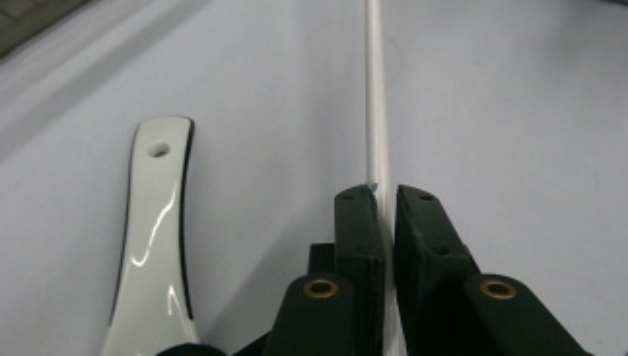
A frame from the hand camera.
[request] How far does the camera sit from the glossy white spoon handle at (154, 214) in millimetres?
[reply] About 116 millimetres
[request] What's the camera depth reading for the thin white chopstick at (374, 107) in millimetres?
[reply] About 148 millimetres
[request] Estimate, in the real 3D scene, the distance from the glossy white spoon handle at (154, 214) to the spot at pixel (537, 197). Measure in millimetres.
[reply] About 123 millimetres
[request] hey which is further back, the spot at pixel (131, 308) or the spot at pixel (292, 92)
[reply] The spot at pixel (292, 92)
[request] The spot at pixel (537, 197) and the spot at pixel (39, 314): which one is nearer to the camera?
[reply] The spot at pixel (39, 314)
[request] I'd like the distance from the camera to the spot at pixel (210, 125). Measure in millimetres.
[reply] About 147 millimetres
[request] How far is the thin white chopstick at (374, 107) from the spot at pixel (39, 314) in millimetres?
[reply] About 115 millimetres
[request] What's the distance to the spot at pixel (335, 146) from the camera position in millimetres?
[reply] About 146 millimetres
